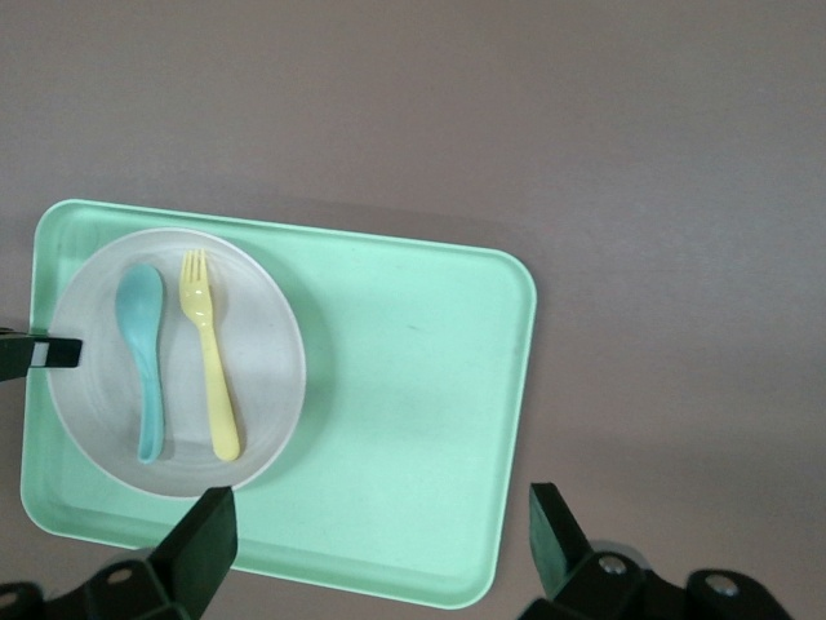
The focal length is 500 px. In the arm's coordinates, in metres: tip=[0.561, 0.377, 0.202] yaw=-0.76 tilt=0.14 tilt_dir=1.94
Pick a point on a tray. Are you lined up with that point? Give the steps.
Tray: pixel (413, 388)
Where the gripper would land: (434, 379)
Error right in the image ≈ -0.016 m
Error up in the image ≈ -0.007 m
Image right, in the arm's axes = (cos(yaw), sin(yaw)) = (cos(-0.76), sin(-0.76)) = (0.725, -0.689)
Image up, in the arm's axes = (-sin(yaw), cos(yaw)) = (0.689, 0.725)
Move = error right × image right + error up × image up = -0.016 × (0.725, -0.689) + (-0.007) × (0.689, 0.725) = (-0.016, 0.006) m
New position = tip + move = (0.561, 0.377) + (-0.016, 0.006) = (0.545, 0.383) m
Distance to move = √((-0.016)² + 0.006²) = 0.017 m
Lined up (within 0.02 m)? 0.017 < 0.02, so yes
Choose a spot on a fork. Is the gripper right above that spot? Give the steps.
Fork: pixel (209, 363)
Where the gripper would land: (434, 379)
Error right in the image ≈ -0.165 m
Error up in the image ≈ 0.013 m
Image right, in the arm's axes = (cos(yaw), sin(yaw)) = (cos(-0.76), sin(-0.76)) = (0.725, -0.689)
Image up, in the arm's axes = (-sin(yaw), cos(yaw)) = (0.689, 0.725)
Move = error right × image right + error up × image up = -0.165 × (0.725, -0.689) + 0.013 × (0.689, 0.725) = (-0.111, 0.123) m
New position = tip + move = (0.561, 0.377) + (-0.111, 0.123) = (0.450, 0.500) m
Distance to move = √((-0.111)² + 0.123²) = 0.166 m
Lined up (within 0.02 m)? 0.166 ≥ 0.02, so no
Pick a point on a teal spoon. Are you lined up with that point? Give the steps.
Teal spoon: pixel (142, 349)
Where the gripper would land: (434, 379)
Error right in the image ≈ -0.213 m
Error up in the image ≈ 0.025 m
Image right, in the arm's axes = (cos(yaw), sin(yaw)) = (cos(-0.76), sin(-0.76)) = (0.725, -0.689)
Image up, in the arm's axes = (-sin(yaw), cos(yaw)) = (0.689, 0.725)
Move = error right × image right + error up × image up = -0.213 × (0.725, -0.689) + 0.025 × (0.689, 0.725) = (-0.137, 0.165) m
New position = tip + move = (0.561, 0.377) + (-0.137, 0.165) = (0.424, 0.542) m
Distance to move = √((-0.137)² + 0.165²) = 0.214 m
Lined up (within 0.02 m)? 0.214 ≥ 0.02, so no
